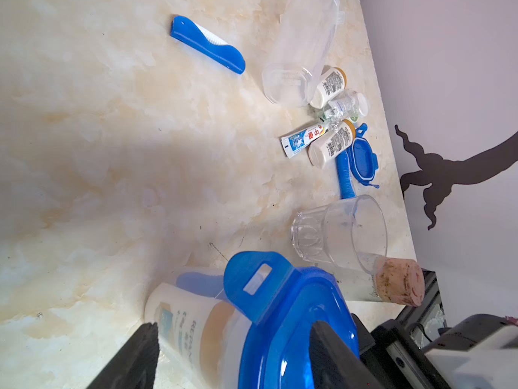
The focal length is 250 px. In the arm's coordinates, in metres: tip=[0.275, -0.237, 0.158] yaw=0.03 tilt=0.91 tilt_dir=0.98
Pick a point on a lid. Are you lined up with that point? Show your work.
Lid: at (284, 297)
Going straight down, the gripper lands at: (126, 293)
Offset right in the image: about 0.028 m
Offset up in the image: about 0.011 m
Image right, in the arm's axes = (cos(yaw), sin(yaw)) = (cos(0.03), sin(0.03)) = (1.000, 0.030)
Image up, in the arm's axes = (-sin(yaw), cos(yaw)) = (-0.030, 1.000)
Move = offset right * image right + offset up * image up = 0.028 * (1.000, 0.030) + 0.011 * (-0.030, 1.000) = (0.028, 0.012) m
New position = tip + move = (0.275, -0.237) + (0.028, 0.012) = (0.303, -0.225) m
Distance to move = sqrt(0.028^2 + 0.012^2) = 0.030 m
Lined up (within 0.02 m)? 0.030 >= 0.02, so no
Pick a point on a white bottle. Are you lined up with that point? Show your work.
White bottle: at (337, 140)
Going straight down, the gripper lands at: (126, 293)
Offset right in the image: about 0.295 m
Offset up in the image: about 0.194 m
Image right, in the arm's axes = (cos(yaw), sin(yaw)) = (cos(0.03), sin(0.03)) = (1.000, 0.030)
Image up, in the arm's axes = (-sin(yaw), cos(yaw)) = (-0.030, 1.000)
Move = offset right * image right + offset up * image up = 0.295 * (1.000, 0.030) + 0.194 * (-0.030, 1.000) = (0.289, 0.203) m
New position = tip + move = (0.275, -0.237) + (0.289, 0.203) = (0.564, -0.034) m
Distance to move = sqrt(0.289^2 + 0.203^2) = 0.353 m
Lined up (within 0.02 m)? 0.353 >= 0.02, so no
